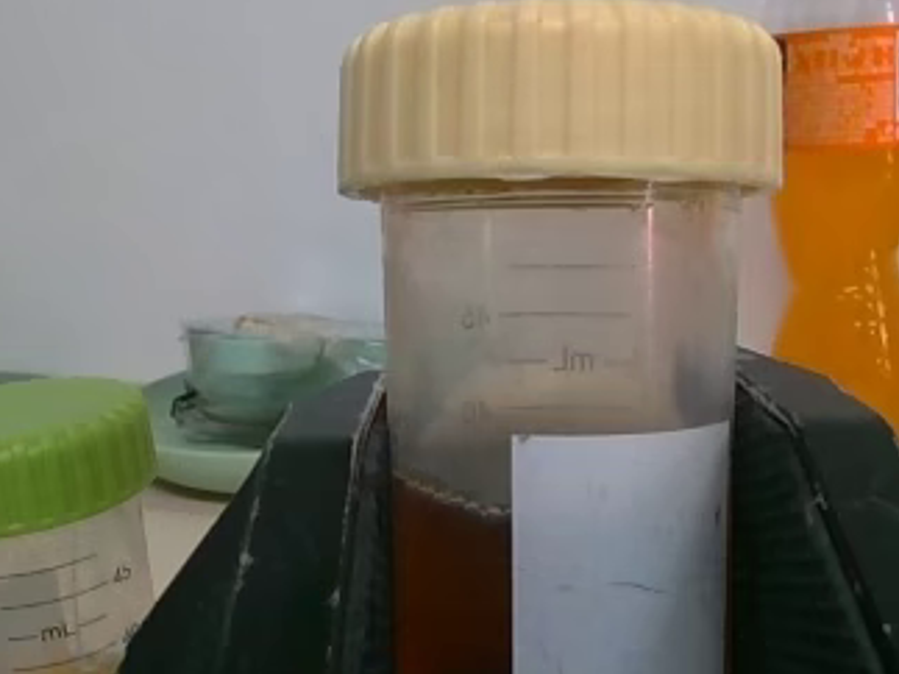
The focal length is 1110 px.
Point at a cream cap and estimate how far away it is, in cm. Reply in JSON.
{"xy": [519, 90], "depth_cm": 7.4}
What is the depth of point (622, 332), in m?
0.078
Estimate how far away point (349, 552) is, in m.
0.069
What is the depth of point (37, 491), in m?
0.130
